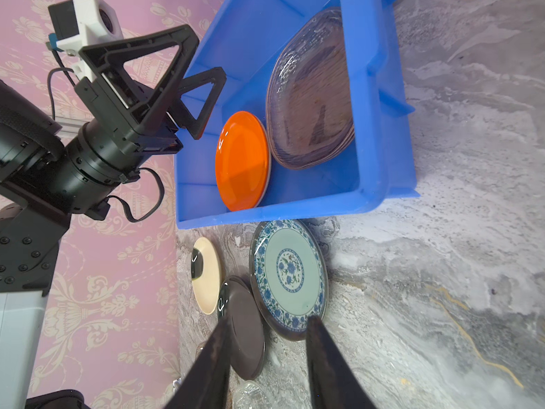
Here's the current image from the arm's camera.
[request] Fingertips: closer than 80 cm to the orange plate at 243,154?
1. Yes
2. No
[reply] 1
